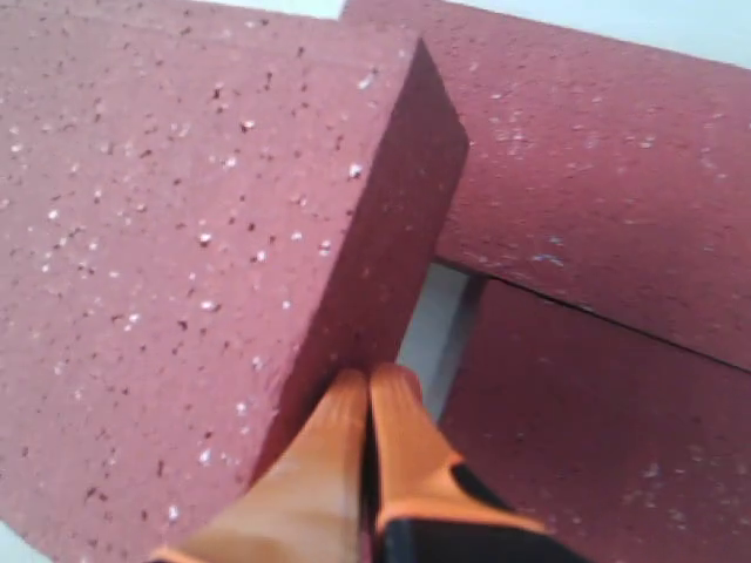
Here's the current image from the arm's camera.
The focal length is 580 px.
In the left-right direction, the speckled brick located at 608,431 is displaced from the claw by 9 cm to the right.
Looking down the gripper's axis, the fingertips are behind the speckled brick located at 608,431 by 9 cm.
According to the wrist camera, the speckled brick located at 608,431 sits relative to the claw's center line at 7 cm down.
